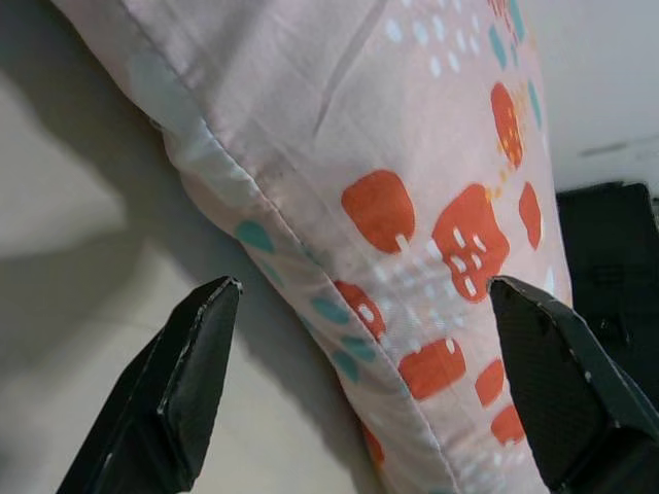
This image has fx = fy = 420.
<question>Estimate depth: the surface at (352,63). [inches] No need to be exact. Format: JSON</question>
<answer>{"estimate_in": 4}</answer>
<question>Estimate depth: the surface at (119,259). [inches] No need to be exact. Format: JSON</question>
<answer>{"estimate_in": 5}</answer>
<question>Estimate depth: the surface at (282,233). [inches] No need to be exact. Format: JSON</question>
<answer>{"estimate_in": 5}</answer>
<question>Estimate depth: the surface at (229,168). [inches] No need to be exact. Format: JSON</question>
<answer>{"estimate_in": 5}</answer>
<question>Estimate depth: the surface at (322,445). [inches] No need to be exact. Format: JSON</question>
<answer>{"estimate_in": 9}</answer>
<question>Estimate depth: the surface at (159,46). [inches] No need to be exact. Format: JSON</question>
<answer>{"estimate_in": 4}</answer>
